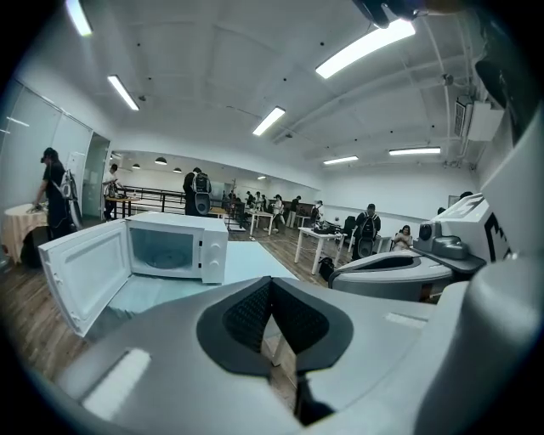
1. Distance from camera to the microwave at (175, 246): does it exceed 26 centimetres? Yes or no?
Yes
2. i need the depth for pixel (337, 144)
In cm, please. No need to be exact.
That's 358 centimetres.
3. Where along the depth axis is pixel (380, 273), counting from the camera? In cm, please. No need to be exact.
I'd say 8 centimetres.
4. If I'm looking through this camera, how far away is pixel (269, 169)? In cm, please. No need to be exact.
I'd estimate 442 centimetres.
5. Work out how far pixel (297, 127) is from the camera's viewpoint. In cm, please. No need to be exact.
Close to 322 centimetres.
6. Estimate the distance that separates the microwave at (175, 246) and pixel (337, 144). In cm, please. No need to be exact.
I'd say 470 centimetres.
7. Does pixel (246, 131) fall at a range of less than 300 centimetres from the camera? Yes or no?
No
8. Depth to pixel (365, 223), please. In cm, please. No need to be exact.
Around 265 centimetres.
